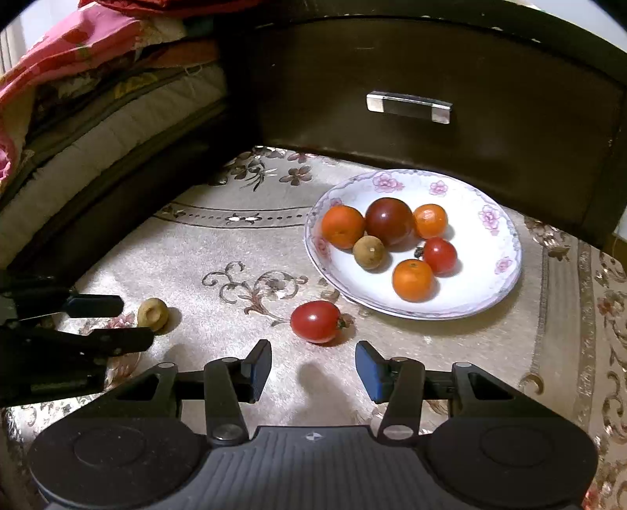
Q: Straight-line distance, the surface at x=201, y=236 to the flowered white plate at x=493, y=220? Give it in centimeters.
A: 28.9 cm
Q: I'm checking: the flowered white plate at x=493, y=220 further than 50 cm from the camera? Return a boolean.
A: false
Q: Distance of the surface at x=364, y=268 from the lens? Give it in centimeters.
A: 22.8 cm
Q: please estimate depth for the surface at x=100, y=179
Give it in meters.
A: 0.264 m
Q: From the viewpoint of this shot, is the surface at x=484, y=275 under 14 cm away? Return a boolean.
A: false
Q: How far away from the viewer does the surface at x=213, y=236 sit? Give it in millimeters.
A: 287 mm
